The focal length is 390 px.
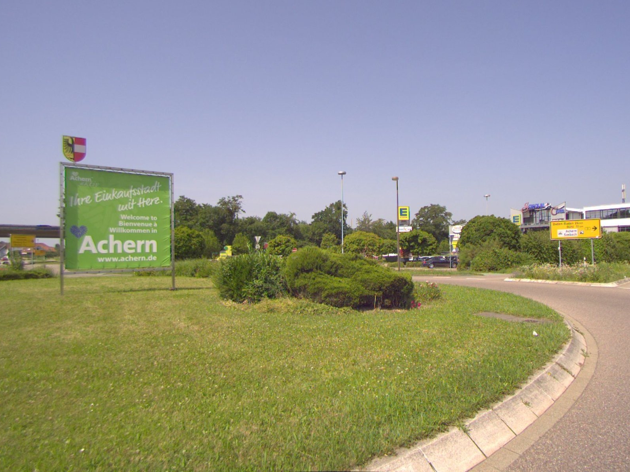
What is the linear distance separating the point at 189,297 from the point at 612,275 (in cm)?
2264

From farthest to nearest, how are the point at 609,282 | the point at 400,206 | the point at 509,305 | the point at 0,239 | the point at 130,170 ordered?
the point at 400,206 > the point at 0,239 > the point at 609,282 > the point at 130,170 > the point at 509,305

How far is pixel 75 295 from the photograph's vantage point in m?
9.39

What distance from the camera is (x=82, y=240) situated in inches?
406

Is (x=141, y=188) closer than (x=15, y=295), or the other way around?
(x=15, y=295)

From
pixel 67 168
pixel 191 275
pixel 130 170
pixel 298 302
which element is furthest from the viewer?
pixel 191 275

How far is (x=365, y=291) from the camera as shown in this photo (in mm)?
8536

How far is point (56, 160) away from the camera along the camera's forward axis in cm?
997

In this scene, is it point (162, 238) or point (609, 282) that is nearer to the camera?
point (162, 238)

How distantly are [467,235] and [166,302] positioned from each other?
3568 cm

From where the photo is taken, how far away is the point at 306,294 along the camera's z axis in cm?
867

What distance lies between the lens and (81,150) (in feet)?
34.0

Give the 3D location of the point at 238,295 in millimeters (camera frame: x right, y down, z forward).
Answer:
(-1896, 1448, 9866)

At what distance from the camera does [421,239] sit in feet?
176

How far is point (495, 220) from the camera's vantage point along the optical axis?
123 ft

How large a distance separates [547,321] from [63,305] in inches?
363

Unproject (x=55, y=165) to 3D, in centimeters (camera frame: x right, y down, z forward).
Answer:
(-638, -167, 999)

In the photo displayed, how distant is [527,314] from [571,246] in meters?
36.5

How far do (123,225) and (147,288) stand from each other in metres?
1.79

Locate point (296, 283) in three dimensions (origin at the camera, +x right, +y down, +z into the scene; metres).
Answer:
(-0.40, 1.06, 8.92)

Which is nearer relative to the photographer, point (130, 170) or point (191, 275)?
point (130, 170)

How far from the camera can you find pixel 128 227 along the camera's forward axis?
10980 mm

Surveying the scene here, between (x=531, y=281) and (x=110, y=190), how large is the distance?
1936 centimetres
